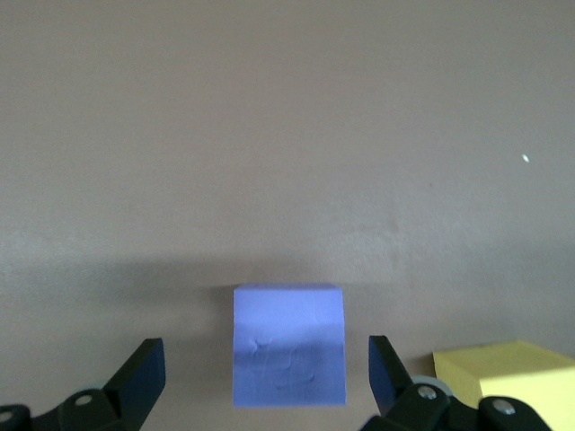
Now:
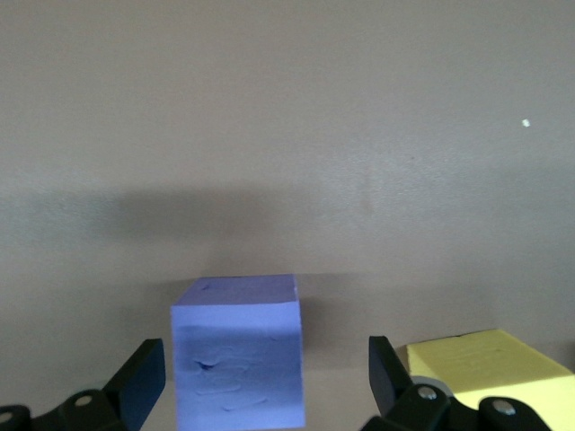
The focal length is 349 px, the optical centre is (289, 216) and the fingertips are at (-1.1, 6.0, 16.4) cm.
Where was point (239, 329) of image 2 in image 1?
[291, 313]
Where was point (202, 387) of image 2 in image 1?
[257, 365]
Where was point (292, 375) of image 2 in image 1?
[336, 356]
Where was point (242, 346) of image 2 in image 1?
[292, 327]
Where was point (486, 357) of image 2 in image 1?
[507, 359]
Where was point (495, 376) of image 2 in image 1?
[517, 371]
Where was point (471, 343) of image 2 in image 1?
[492, 349]
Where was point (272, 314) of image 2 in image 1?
[319, 299]
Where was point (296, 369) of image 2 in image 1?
[340, 351]
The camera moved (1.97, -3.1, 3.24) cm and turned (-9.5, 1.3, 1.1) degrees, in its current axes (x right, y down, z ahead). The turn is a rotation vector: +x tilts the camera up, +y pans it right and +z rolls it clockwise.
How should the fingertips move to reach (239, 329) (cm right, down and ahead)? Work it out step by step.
Match in image 1: (291, 313)
Lens distortion: small
Without the rotation = (291, 313) rotated by (9.5, -1.3, -1.1) degrees = (284, 253)
Disparity in y = 253 − 329 = -76 px
Pixels from centre = 253 − 216 = 37 px
Depth = (focal length × move down − pixels from centre × move ahead) ÷ disparity = (349 × (-3.1) − 37 × 3.24) ÷ (-76) = (-1081.9 − 119.88) ÷ (-76) = -1201.78 ÷ (-76) = 15.8 cm
Right of the camera = (x − centre x) × depth ÷ focal length = (239 − 289) × 15.8 ÷ 349 = -2.3 cm
Down from the camera = (y − centre y) × depth ÷ focal length = (329 − 216) × 15.8 ÷ 349 = 5.1 cm
From the fingertips = (right, down, depth) − fingertips = (-2.3, 5.1, 15.8) − (-1.1, 6.0, 16.4) = (-1.2, -0.9, -0.6) cm
Between the fingers? yes
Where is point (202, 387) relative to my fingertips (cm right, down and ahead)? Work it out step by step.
Match in image 1: (257, 365)
Lens distortion: small
Without the rotation = (257, 365) rotated by (9.5, -1.3, -1.1) degrees = (253, 301)
Disparity in y = 301 − 387 = -86 px
Pixels from centre = 301 − 216 = 85 px
Depth = (focal length × move down − pixels from centre × move ahead) ÷ disparity = (349 × (-3.1) − 85 × 3.24) ÷ (-86) = (-1081.9 − 275.4) ÷ (-86) = -1357.3 ÷ (-86) = 15.8 cm
Right of the camera = (x − centre x) × depth ÷ focal length = (202 − 289) × 15.8 ÷ 349 = -3.9 cm
Down from the camera = (y − centre y) × depth ÷ focal length = (387 − 216) × 15.8 ÷ 349 = 7.7 cm
From the fingertips = (right, down, depth) − fingertips = (-3.9, 7.7, 15.8) − (-1.1, 6.0, 16.4) = (-2.8, 1.7, -0.6) cm
Between the fingers? maybe
